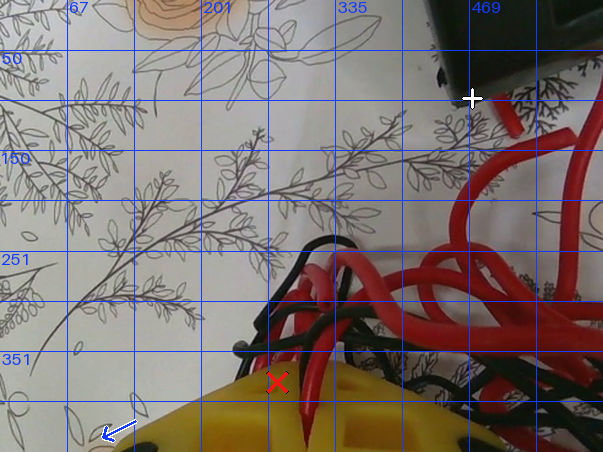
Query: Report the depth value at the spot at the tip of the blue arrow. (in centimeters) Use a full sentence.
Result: The spot at the tip of the blue arrow has a depth from the camera of 11.7 centimeters.
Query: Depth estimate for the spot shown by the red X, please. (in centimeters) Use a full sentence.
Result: The depth of the spot shown by the red X is 8.3 centimeters.
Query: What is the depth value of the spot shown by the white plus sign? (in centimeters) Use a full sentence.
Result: The photo places the spot shown by the white plus sign at a depth of 7.4 centimeters.
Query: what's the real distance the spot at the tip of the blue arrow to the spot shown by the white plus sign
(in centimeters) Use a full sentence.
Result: A straight line from the spot at the tip of the blue arrow to the spot shown by the white plus sign would be 11.3 centimeters long.
